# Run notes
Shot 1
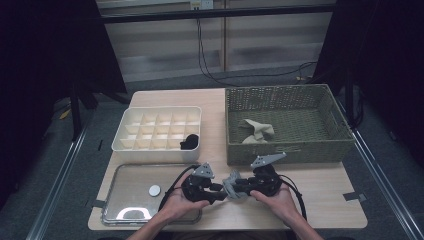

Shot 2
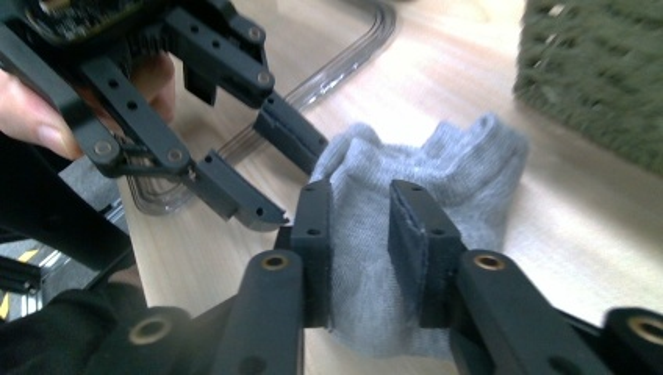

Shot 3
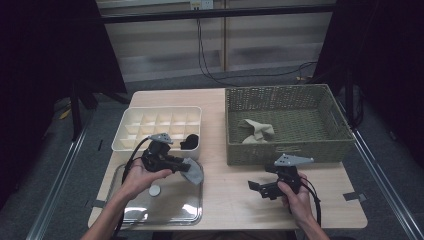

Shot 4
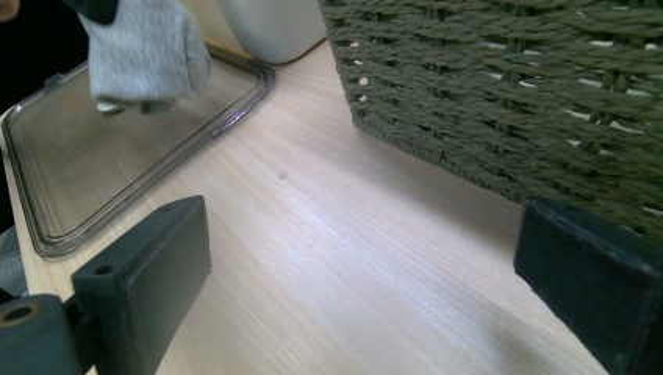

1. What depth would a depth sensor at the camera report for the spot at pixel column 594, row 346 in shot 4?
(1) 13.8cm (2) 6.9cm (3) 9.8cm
(2) 6.9cm
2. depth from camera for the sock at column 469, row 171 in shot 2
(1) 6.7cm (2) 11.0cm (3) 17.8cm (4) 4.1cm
(2) 11.0cm
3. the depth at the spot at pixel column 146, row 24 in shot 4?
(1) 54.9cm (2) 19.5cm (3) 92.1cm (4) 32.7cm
(2) 19.5cm
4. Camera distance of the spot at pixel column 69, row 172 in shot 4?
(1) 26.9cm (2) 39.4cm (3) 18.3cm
(1) 26.9cm
